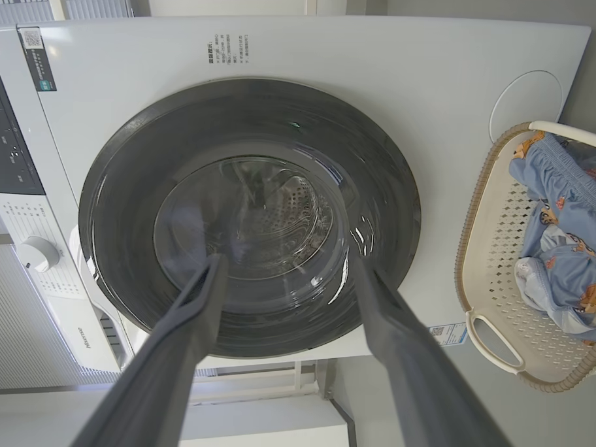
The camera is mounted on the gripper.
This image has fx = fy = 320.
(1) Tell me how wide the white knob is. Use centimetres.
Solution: It measures about 5.2cm.
